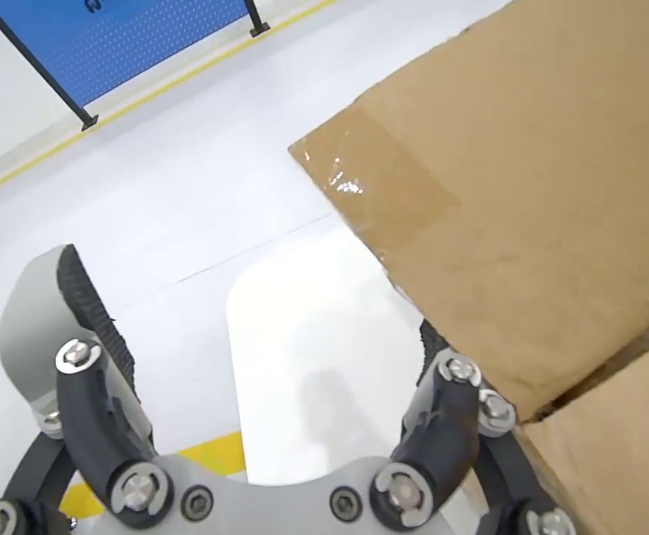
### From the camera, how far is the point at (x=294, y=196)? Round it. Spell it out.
One hundred thirty-six centimetres.

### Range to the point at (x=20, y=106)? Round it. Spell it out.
Two hundred six centimetres.

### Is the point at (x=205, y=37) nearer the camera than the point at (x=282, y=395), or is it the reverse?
The point at (x=282, y=395).

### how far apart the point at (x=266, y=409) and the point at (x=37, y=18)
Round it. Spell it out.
Two hundred seventy-eight centimetres.

